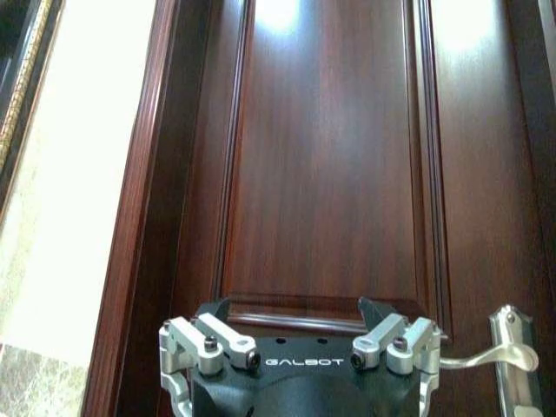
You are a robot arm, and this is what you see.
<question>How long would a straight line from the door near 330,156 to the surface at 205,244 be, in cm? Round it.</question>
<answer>Roughly 31 centimetres in a straight line.</answer>
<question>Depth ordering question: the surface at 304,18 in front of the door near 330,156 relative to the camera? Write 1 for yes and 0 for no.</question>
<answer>0</answer>
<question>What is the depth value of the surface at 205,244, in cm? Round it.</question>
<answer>64 centimetres from the camera.</answer>
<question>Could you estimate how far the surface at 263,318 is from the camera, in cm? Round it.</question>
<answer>Maybe 53 centimetres.</answer>
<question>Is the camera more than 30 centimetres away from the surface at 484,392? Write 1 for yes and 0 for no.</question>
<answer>1</answer>
